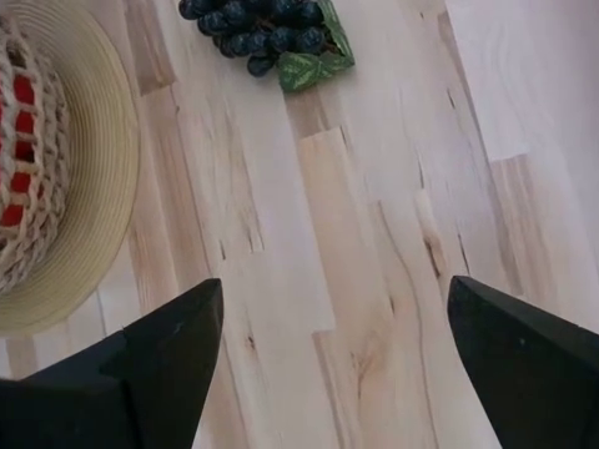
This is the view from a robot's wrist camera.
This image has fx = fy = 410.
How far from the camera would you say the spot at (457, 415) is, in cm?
About 28.0 cm
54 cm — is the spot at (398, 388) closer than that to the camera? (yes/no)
Yes
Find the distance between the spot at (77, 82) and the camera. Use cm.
About 38.6 cm
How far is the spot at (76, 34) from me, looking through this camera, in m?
About 0.389 m
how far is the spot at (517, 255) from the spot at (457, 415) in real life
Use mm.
About 119 mm
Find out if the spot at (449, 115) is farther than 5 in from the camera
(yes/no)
Yes
